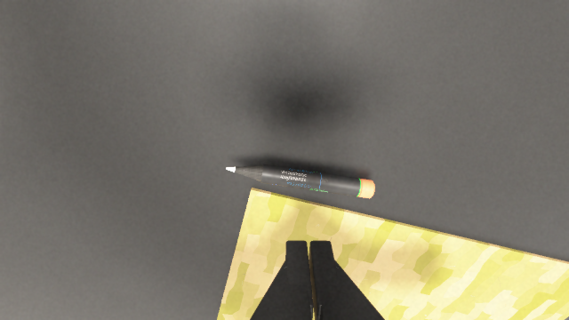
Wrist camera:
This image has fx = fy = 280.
I'd like to know the distance between the spot at pixel x=256, y=218 and the pen at x=308, y=180. Round it.
Around 5 cm.
Distance of the pen at x=308, y=180 from the lens? Round it.
The camera is 16 cm from the pen at x=308, y=180.
The spot at pixel x=302, y=182 to the spot at pixel x=194, y=0, how far? Round it.
Somewhere around 10 cm.
